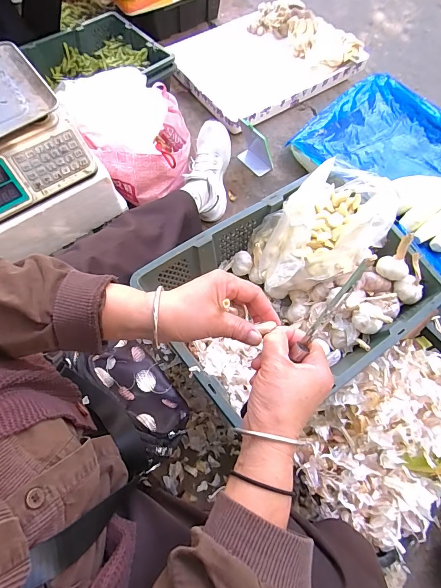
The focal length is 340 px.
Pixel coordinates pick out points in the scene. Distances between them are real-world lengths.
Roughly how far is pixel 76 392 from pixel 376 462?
51.1 centimetres

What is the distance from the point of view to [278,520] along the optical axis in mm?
250

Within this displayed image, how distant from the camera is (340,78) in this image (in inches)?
47.76

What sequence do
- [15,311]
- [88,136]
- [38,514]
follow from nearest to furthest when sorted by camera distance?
1. [38,514]
2. [15,311]
3. [88,136]

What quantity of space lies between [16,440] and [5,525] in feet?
0.31

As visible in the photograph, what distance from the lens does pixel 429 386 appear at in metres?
0.62

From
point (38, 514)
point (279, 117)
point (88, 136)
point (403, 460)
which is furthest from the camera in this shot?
point (279, 117)

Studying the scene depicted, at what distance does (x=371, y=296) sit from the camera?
65.0 centimetres

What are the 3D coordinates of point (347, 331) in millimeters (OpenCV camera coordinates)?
(233, 69, 620)

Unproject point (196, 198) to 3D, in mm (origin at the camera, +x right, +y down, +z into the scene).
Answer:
(-60, -237, 834)

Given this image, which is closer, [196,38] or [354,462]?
[354,462]

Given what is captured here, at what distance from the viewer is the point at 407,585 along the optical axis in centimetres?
63.0

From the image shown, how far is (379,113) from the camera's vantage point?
1096mm

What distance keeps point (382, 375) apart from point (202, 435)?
1.276ft

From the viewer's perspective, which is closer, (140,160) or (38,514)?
(38,514)

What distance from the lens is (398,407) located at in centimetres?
57.9

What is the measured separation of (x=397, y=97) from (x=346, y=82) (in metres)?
0.23

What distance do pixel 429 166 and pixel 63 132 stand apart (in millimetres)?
1023

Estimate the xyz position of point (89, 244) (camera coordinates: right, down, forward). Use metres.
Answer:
(-0.223, -0.084, 0.573)

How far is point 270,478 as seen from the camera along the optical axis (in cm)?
25.9

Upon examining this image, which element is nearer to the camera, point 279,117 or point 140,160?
point 140,160

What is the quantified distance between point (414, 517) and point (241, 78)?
4.851 ft

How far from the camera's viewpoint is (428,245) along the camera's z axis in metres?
0.90
